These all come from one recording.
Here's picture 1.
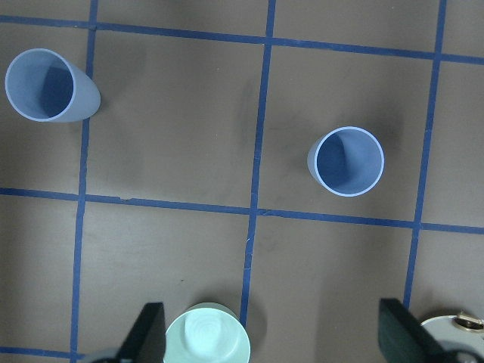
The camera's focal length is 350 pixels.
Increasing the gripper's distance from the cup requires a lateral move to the right.
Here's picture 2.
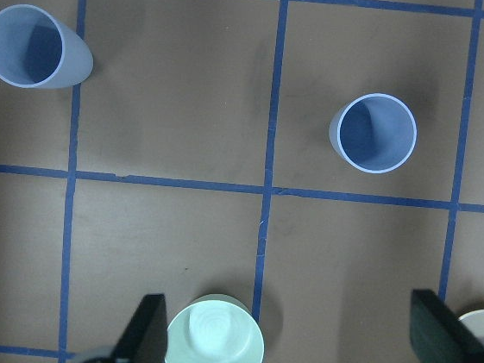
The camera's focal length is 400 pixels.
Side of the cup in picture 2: left.
